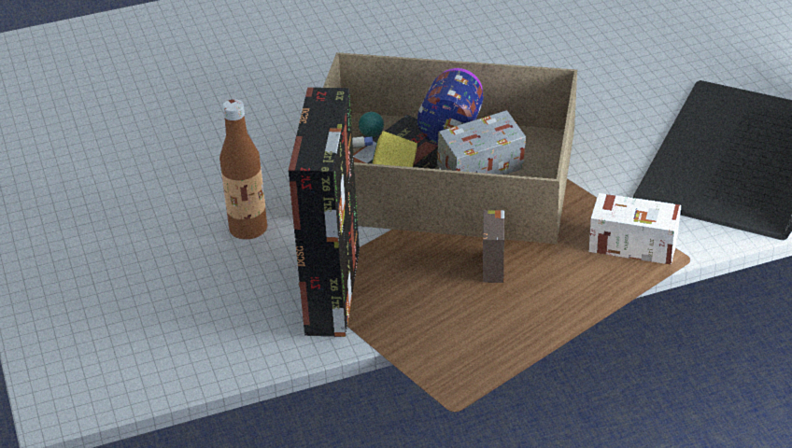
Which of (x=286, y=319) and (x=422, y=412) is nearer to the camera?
(x=286, y=319)

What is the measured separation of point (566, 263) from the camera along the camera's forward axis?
88.70 inches

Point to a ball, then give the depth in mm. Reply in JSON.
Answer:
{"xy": [371, 124], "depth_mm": 2485}

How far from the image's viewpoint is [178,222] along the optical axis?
2362 mm

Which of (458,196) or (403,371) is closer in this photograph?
(403,371)

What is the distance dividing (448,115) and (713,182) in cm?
43.2

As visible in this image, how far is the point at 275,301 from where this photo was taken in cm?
221.1

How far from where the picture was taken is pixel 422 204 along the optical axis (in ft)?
7.507

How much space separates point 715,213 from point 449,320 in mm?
467

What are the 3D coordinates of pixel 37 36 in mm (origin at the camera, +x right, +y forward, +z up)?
(-667, 2804, 349)

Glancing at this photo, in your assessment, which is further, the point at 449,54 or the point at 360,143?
the point at 449,54

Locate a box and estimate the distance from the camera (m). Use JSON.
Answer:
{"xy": [493, 246], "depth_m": 2.181}

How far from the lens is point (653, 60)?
105.22 inches

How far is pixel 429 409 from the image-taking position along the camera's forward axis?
296.2 cm

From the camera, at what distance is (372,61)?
2.497 m

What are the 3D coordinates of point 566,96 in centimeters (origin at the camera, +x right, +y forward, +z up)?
(28.0, 247.2, 20.9)

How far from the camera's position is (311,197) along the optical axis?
1.988 metres

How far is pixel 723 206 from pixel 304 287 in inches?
26.99

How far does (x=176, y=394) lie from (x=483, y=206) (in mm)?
544
